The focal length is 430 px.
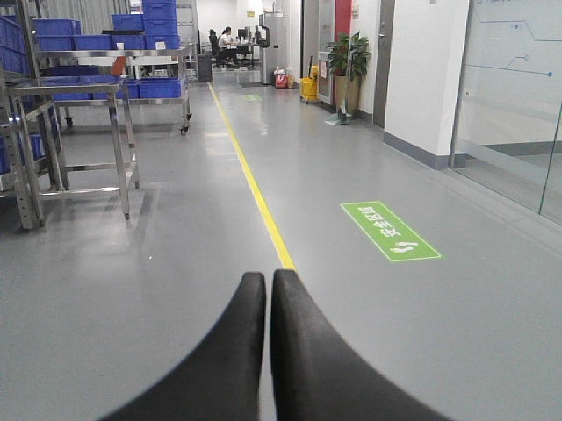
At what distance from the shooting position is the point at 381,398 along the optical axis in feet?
0.209

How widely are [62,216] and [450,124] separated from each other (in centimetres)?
276.6

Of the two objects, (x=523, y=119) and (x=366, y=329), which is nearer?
(x=366, y=329)

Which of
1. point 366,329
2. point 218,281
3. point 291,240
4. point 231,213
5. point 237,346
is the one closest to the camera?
point 237,346

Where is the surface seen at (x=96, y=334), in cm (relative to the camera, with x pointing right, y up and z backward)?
(-63.9, -51.3, -156.9)

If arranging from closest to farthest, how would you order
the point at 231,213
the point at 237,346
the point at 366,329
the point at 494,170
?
the point at 237,346 < the point at 366,329 < the point at 231,213 < the point at 494,170

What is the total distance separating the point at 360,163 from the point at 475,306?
1.977m

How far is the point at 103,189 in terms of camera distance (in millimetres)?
2523

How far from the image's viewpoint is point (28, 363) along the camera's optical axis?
1435 millimetres

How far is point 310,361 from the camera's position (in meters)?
0.074

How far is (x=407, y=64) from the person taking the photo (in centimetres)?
370.6

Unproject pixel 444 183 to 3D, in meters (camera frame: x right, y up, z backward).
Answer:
(1.220, 0.061, -3.111)

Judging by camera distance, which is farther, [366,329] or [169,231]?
[169,231]

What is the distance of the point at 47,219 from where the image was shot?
2530 millimetres

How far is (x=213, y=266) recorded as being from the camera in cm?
201.1

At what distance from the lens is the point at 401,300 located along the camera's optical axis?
1758 mm

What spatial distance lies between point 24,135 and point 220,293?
1.389 metres

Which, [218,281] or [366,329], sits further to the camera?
[218,281]

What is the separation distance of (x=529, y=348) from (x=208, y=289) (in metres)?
1.202

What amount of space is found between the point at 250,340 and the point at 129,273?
6.630ft

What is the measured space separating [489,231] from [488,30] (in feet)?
4.601

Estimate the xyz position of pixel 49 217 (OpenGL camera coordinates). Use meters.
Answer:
(-1.316, -0.151, -2.559)

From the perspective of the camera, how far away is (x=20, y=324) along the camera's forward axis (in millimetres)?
1623
